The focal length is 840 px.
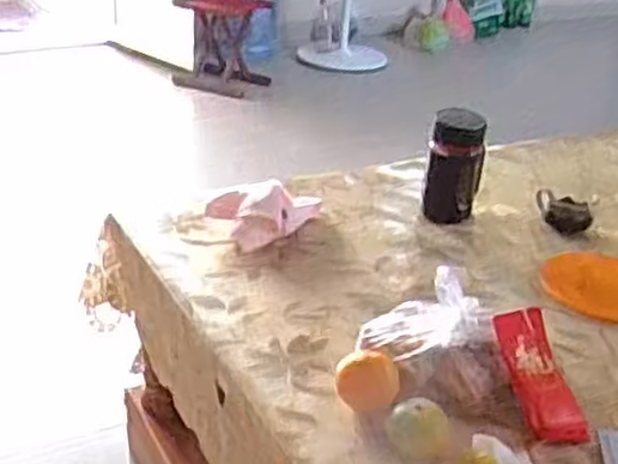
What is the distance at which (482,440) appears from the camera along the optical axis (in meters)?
0.81

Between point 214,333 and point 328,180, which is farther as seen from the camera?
point 328,180

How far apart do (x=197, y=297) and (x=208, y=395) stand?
0.408 ft

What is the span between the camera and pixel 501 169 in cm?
152.0

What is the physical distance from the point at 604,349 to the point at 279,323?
38.7cm

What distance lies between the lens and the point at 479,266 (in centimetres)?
115.5

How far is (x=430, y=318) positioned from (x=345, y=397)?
122mm

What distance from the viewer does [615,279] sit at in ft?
3.64

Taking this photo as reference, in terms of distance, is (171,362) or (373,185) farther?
(373,185)

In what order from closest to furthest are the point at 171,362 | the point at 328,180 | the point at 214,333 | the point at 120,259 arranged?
1. the point at 214,333
2. the point at 171,362
3. the point at 120,259
4. the point at 328,180

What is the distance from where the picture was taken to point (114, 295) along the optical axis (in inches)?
49.33

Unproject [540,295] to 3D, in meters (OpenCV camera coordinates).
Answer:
(0.296, 0.081, 1.092)

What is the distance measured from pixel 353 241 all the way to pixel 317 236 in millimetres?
52

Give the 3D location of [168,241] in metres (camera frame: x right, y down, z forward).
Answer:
(-0.197, 0.014, 1.163)

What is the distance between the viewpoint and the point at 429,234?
122.0 centimetres

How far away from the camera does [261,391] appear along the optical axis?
34.72 inches

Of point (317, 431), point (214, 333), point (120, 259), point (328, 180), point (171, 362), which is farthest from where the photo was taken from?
point (328, 180)

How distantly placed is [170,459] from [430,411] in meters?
0.58

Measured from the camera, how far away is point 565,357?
3.319 feet

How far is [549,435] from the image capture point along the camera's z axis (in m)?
0.85

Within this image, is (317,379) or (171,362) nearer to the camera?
(317,379)

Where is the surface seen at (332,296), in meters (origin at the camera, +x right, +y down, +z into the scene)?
(0.029, 0.083, 1.079)

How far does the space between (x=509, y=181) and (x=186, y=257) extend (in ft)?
2.08
